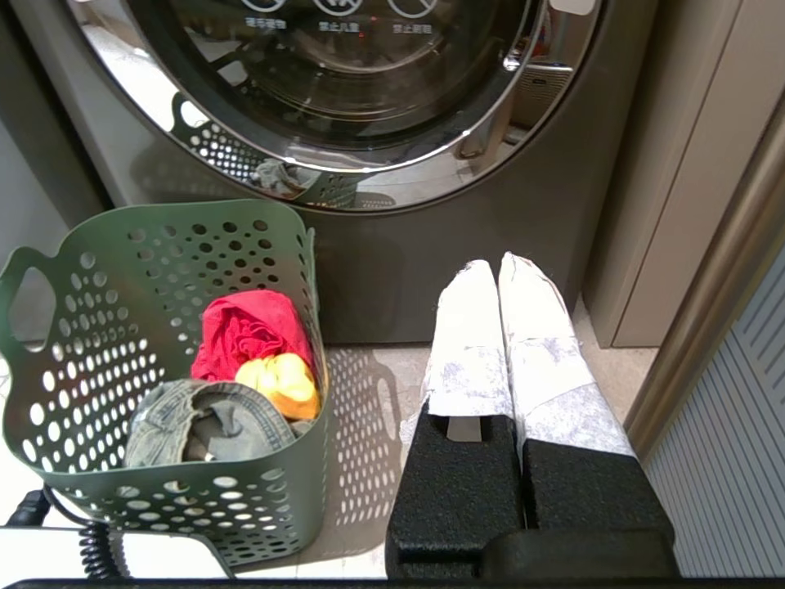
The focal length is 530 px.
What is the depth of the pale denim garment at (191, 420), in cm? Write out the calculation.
Physical size ~ 17.8 cm
Edges: (130, 425), (282, 415)
Size in the image = sqrt((282 - 130)**2 + (425 - 415)**2) = 152 px
Depth = focal length * physical size / size in the image = 530 * 17.8 / 152 = 62.1 cm
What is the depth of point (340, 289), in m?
0.782
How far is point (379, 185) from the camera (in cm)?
63.8
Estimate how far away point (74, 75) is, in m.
0.556
